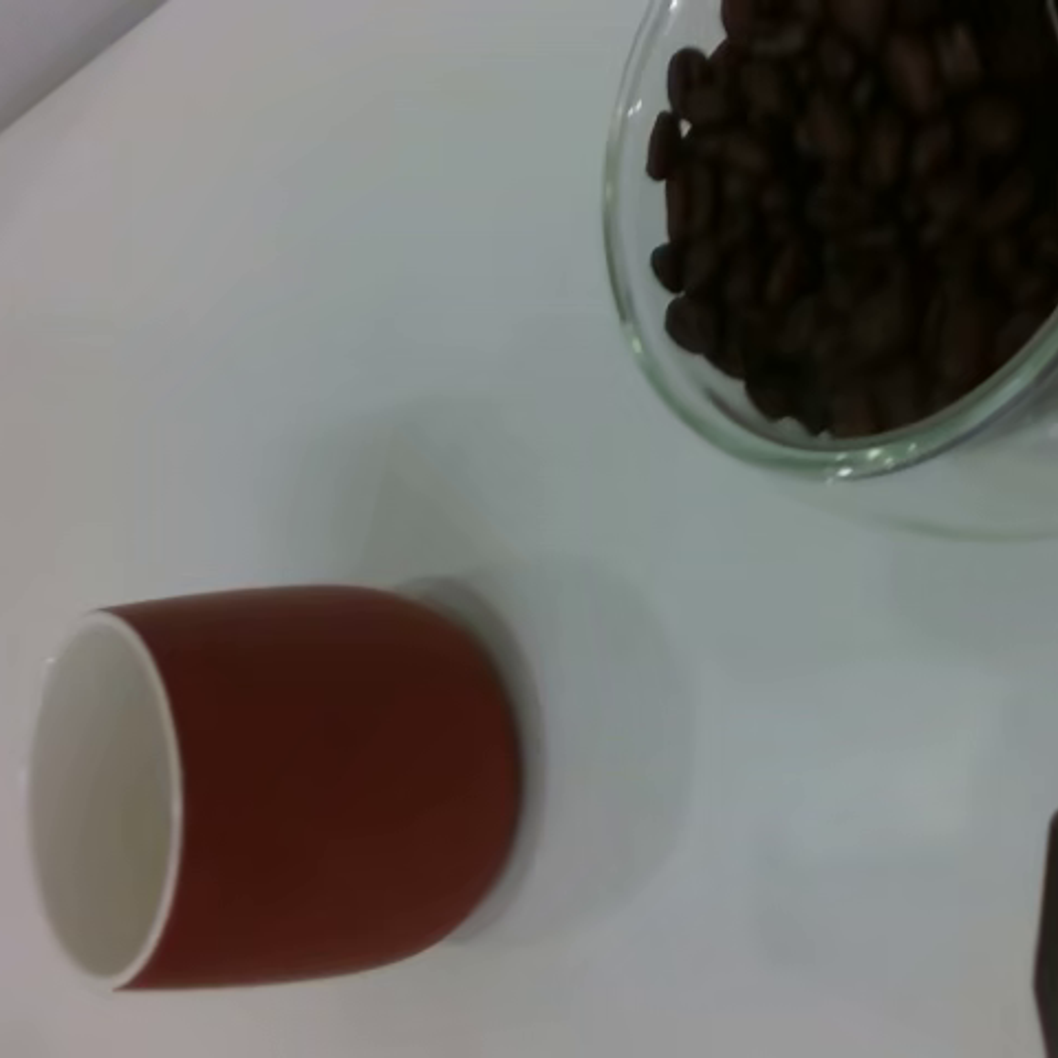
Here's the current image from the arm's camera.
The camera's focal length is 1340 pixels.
<question>Is a gripper opening of 0.05 m too small to fit around the red cup?</question>
<answer>yes</answer>
<question>Which side of the image should the red cup move toward to become horizontally centred?</question>
<answer>right</answer>
